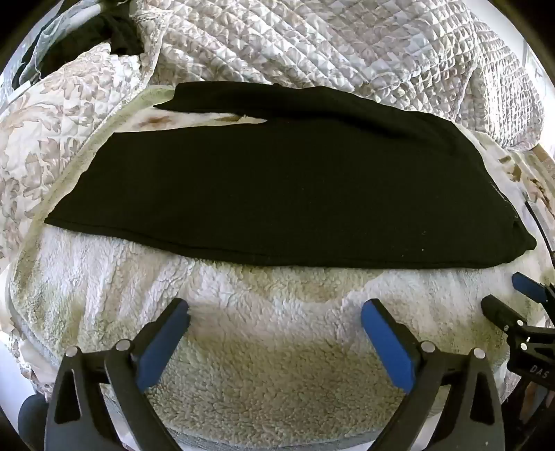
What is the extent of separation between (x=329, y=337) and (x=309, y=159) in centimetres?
14.3

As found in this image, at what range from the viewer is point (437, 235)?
13.1 cm

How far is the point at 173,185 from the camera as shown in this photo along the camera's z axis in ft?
0.499

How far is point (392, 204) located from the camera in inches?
5.84

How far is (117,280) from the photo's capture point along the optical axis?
10.8cm

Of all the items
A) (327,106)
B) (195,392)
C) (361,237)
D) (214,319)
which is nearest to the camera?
(195,392)

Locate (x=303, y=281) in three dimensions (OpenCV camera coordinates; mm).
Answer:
(17, 25, 118)

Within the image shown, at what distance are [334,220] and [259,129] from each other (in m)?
0.141

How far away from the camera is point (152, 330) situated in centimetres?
7.2

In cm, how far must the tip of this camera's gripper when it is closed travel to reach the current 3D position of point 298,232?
4.2

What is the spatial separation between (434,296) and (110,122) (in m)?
0.439

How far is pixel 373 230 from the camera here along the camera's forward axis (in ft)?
0.438

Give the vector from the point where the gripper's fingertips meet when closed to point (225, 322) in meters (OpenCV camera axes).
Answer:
(-0.025, 0.009, -0.029)

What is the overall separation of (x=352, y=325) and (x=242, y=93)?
0.997 feet

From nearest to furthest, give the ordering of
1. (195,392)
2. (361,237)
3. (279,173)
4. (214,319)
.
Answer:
(195,392) < (214,319) < (361,237) < (279,173)

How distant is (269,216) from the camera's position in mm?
137

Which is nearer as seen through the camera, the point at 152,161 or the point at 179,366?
the point at 179,366

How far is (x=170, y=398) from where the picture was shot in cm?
7.4

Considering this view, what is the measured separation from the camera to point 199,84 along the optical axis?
279 millimetres

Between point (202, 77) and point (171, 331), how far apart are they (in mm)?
476

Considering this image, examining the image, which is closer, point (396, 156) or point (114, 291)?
point (114, 291)

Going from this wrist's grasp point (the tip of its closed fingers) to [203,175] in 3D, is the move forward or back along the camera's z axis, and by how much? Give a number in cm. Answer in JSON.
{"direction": "forward", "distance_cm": 3.0}

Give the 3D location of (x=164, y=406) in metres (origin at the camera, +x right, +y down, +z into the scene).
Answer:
(-0.055, 0.084, 0.071)

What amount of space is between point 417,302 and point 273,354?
0.093m

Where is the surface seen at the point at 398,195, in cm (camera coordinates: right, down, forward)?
(10.5, -3.6, 15.6)

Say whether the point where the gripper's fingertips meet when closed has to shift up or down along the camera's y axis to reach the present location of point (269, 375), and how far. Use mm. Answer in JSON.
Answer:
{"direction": "down", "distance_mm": 30}
